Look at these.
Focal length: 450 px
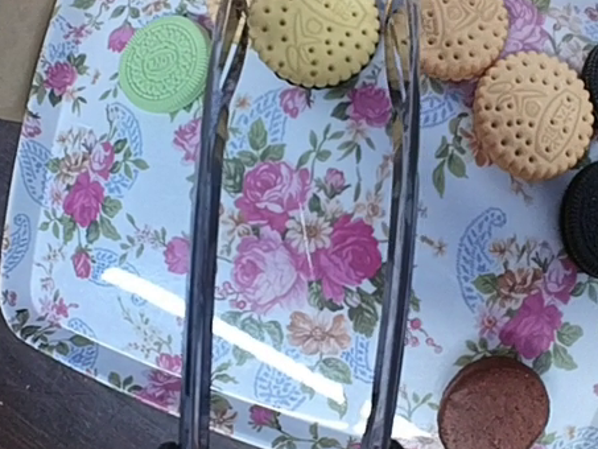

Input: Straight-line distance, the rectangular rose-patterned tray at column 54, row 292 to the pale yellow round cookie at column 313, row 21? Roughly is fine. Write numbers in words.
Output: Seventeen centimetres.
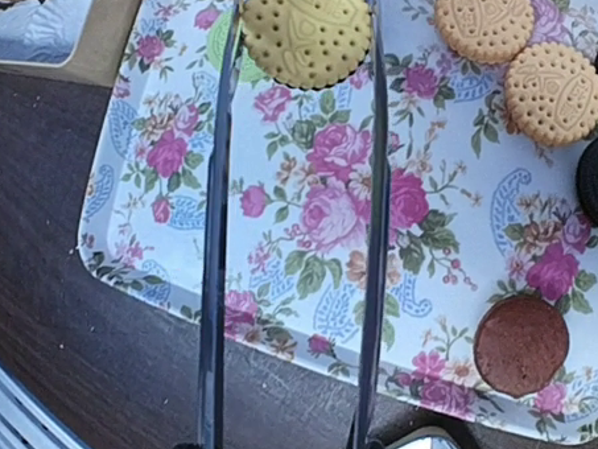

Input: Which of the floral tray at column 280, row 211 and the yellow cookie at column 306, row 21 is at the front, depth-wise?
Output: The yellow cookie.
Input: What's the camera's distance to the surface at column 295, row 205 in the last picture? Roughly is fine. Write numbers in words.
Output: Twenty-one centimetres.
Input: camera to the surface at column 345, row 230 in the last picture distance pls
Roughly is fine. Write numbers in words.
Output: Twenty-one centimetres.
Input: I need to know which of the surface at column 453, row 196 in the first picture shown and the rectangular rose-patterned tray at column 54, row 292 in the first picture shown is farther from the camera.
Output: The rectangular rose-patterned tray at column 54, row 292 in the first picture shown.
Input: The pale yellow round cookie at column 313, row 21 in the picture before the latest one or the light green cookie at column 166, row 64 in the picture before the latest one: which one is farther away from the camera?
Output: The light green cookie.
